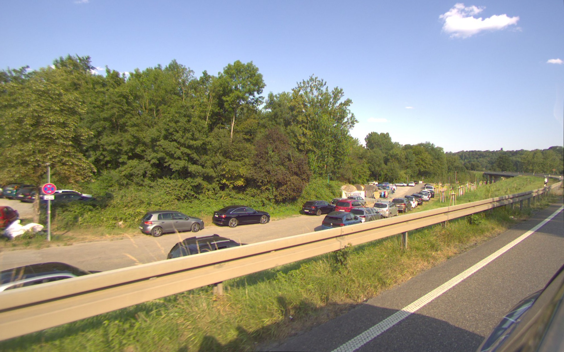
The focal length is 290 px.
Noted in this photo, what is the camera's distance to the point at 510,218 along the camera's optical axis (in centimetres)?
926

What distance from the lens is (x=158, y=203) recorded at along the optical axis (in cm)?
2291

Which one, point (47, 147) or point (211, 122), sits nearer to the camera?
point (47, 147)

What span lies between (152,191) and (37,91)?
13.6m

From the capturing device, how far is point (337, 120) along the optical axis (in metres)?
57.9

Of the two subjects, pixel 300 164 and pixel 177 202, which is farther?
pixel 300 164

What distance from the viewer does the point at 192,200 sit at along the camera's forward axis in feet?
100

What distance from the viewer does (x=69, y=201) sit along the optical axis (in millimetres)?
20441

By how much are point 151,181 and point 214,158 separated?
686 centimetres

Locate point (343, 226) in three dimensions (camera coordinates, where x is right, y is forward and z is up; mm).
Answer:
(4240, 19043, -3384)

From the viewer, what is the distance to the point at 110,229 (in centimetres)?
1884

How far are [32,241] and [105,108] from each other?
2346cm

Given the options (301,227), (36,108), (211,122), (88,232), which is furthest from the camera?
(211,122)

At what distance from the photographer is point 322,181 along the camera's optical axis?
44.5 m

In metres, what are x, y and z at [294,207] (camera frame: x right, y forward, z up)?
(1.72, 30.85, -3.53)

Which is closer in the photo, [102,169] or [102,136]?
[102,136]

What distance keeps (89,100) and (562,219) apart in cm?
3594

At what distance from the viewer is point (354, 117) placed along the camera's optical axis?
5509 centimetres

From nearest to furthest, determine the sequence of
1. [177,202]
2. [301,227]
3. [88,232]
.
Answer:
[88,232] < [301,227] < [177,202]

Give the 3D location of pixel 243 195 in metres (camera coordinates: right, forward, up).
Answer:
(-3.97, 33.00, -2.47)

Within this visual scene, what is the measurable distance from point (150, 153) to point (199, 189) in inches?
234

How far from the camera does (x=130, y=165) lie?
29.2 m

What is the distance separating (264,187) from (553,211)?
2346 cm
